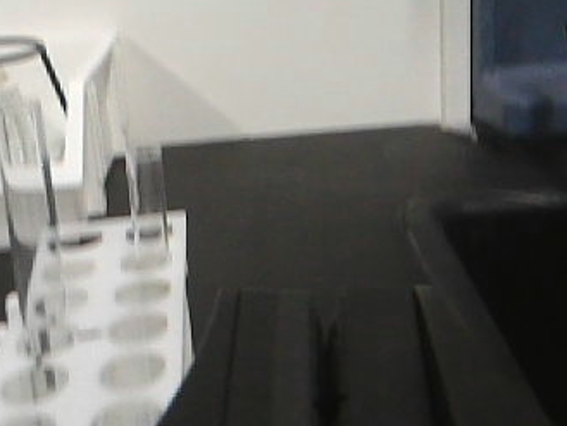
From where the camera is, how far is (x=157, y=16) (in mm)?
796

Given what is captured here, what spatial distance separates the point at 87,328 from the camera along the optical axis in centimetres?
34.4

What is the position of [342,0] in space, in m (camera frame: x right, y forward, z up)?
(0.056, 0.800, 0.202)

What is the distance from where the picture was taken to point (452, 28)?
2.639 feet

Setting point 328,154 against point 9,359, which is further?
point 328,154

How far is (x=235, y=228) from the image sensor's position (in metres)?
0.65

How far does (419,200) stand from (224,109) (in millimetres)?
251

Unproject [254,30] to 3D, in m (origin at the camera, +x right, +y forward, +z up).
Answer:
(-0.028, 0.807, 0.175)

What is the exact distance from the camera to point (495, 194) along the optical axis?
0.67 metres

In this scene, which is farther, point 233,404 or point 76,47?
point 76,47

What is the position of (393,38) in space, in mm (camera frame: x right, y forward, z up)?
(107, 817, 169)

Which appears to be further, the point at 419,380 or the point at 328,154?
the point at 328,154

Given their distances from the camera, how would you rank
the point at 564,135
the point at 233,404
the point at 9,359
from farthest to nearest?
the point at 564,135 → the point at 9,359 → the point at 233,404

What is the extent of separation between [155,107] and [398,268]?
35.3cm

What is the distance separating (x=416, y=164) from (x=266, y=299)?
64.0 centimetres

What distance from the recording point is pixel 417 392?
0.10 metres

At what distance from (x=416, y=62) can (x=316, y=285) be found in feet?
1.13

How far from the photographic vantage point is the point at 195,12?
79.7 cm

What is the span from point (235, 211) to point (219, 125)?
183 millimetres

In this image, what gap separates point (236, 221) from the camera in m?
0.66

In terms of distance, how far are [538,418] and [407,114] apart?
776mm

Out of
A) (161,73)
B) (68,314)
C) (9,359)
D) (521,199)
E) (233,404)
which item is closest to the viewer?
(233,404)

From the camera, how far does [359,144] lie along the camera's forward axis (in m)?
0.80
